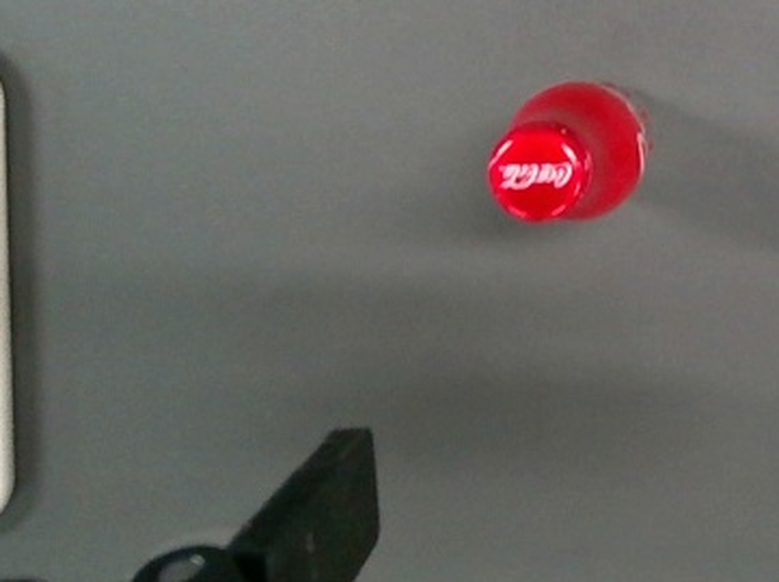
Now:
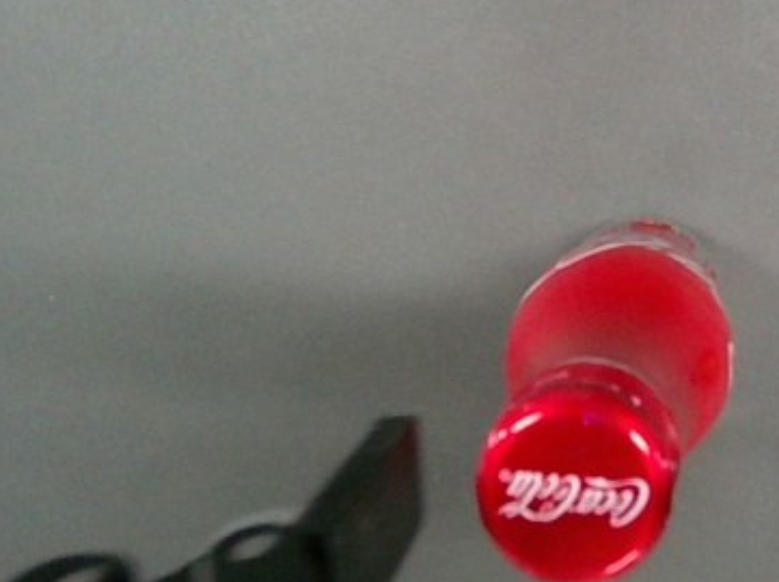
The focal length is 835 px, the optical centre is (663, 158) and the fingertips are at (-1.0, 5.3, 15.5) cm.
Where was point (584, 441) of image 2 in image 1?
[538, 148]
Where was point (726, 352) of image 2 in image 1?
[636, 142]
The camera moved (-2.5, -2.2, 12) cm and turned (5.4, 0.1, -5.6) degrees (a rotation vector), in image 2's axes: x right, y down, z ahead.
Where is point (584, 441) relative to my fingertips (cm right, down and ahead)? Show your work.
Same point in image 1: (538, 148)
Lens distortion: small
Without the rotation = (538, 148) rotated by (-5.4, -0.1, 5.6) degrees = (534, 214)
Parallax in y = 214 − 441 = -227 px
Pixels from centre = 214 − 158 = 56 px
Depth = (focal length × move down − pixels from centre × move ahead) / parallax = (835 × (-2.2) − 56 × 12) / (-227) = (-1837 − 672) / (-227) = -2509 / (-227) = 11.1 cm
Right of the camera = (x − centre x) × depth / focal length = (584 − 663) × 11.1 / 835 = -1.1 cm
Down from the camera = (y − centre y) × depth / focal length = (441 − 158) × 11.1 / 835 = 3.8 cm
Offset = (right, down, depth) − fingertips = (-1.1, 3.8, 11.1) − (-1.0, 5.3, 15.5) = (-0.1, -1.5, -4.4) cm
If I closed now, would that point be between the fingertips? no
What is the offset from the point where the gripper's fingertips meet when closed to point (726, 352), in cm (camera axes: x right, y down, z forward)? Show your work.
Same point in image 1: (636, 142)
Lens distortion: small
Without the rotation = (636, 142) rotated by (-5.4, -0.1, 5.6) degrees = (632, 218)
Parallax in y = 218 − 352 = -134 px
Pixels from centre = 218 − 158 = 60 px
Depth = (focal length × move down − pixels from centre × move ahead) / parallax = (835 × (-2.2) − 60 × 12) / (-134) = (-1837 − 720) / (-134) = -2557 / (-134) = 19.1 cm
Right of the camera = (x − centre x) × depth / focal length = (726 − 663) × 19.1 / 835 = 1.4 cm
Down from the camera = (y − centre y) × depth / focal length = (352 − 158) × 19.1 / 835 = 4.4 cm
Offset = (right, down, depth) − fingertips = (1.4, 4.4, 19.1) − (-1.0, 5.3, 15.5) = (2.4, -0.9, 3.6) cm
If I closed now, would that point be between the fingertips? no
